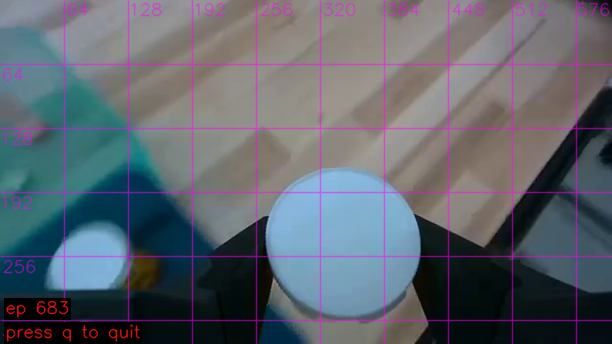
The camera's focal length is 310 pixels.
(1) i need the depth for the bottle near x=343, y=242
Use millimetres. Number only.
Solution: 93
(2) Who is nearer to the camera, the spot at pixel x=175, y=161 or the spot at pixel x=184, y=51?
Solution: spot at pixel x=175, y=161
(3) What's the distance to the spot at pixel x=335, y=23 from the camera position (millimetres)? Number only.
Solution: 384
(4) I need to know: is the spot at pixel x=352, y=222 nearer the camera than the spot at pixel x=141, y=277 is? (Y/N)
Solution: Y
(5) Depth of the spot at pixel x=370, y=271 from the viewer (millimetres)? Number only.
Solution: 91
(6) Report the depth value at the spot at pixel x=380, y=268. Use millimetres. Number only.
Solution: 91
